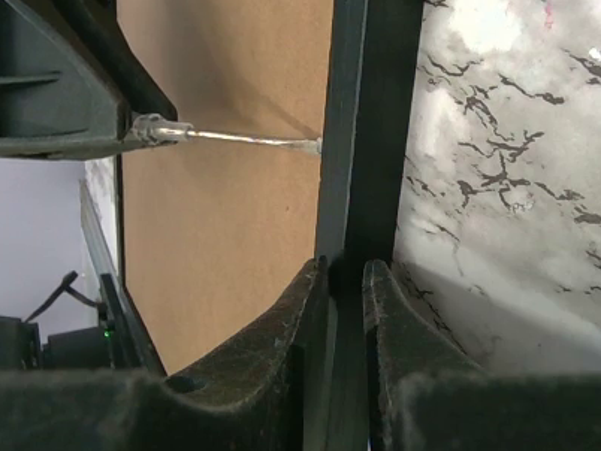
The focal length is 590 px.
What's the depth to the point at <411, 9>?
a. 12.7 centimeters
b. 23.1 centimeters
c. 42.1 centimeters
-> a.
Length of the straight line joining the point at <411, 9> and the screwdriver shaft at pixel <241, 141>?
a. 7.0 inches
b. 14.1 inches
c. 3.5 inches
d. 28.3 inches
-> c.
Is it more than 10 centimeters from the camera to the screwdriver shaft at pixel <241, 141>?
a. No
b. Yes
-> b.
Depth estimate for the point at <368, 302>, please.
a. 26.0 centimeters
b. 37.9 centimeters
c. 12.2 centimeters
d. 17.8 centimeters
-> c.
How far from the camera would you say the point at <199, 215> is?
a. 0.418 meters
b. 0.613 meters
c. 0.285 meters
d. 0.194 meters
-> c.
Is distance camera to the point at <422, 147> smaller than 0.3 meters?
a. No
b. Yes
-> b.
